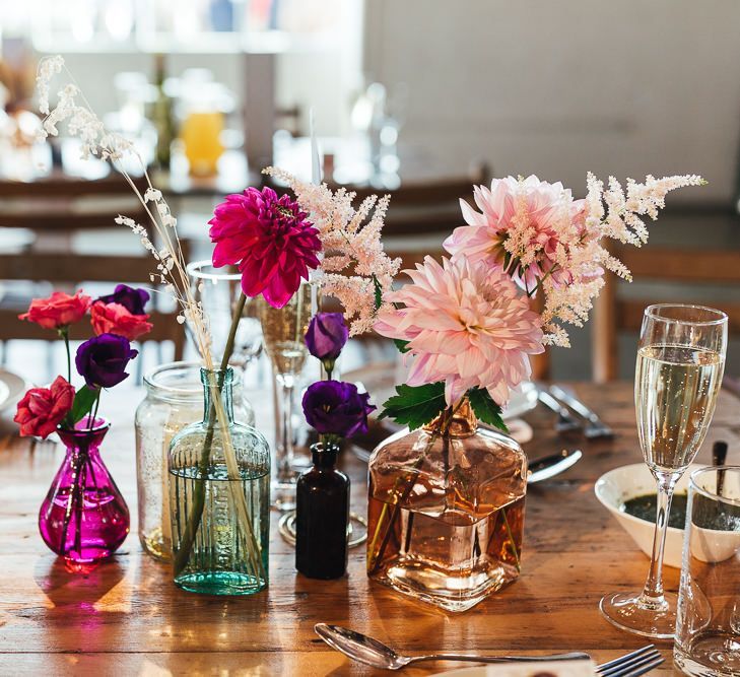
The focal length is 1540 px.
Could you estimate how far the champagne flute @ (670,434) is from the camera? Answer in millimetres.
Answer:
Roughly 972 mm
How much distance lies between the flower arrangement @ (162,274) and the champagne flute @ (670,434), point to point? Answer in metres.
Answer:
Roughly 0.337 m
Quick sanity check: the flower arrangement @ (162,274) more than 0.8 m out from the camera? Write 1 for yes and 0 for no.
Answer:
1
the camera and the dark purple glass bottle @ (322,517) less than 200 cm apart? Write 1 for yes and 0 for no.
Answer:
1
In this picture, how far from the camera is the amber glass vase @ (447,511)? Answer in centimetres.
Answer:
Roughly 101.0 cm
